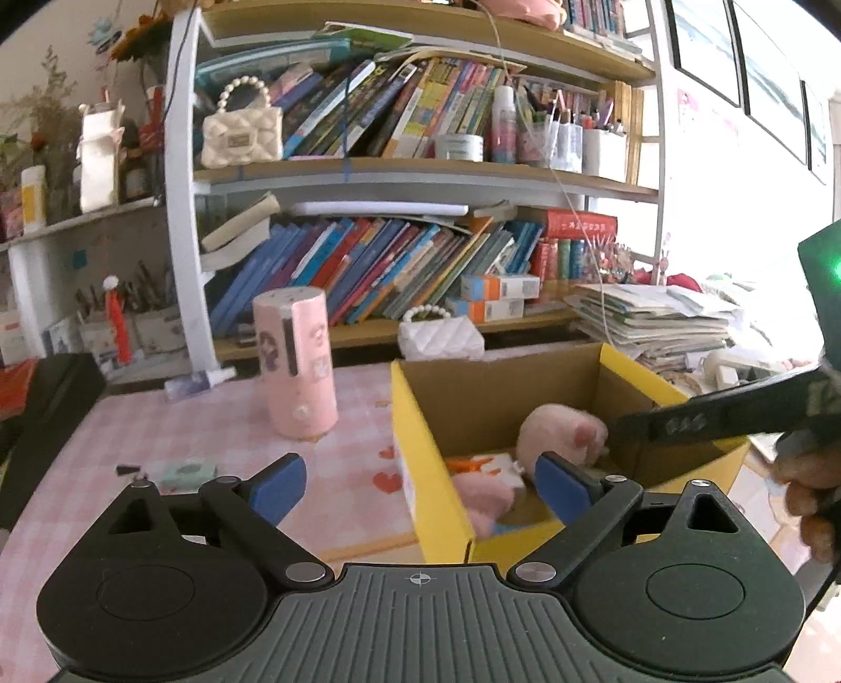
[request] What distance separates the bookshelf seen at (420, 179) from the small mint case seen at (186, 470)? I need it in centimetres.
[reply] approximately 60.2 centimetres
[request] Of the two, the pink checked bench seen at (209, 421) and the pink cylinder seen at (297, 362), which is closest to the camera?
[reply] the pink cylinder
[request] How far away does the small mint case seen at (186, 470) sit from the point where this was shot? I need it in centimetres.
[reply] approximately 33.8 centimetres
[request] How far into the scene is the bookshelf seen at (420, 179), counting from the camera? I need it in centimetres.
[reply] approximately 66.7 centimetres
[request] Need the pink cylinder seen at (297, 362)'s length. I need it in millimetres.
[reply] approximately 171 millimetres
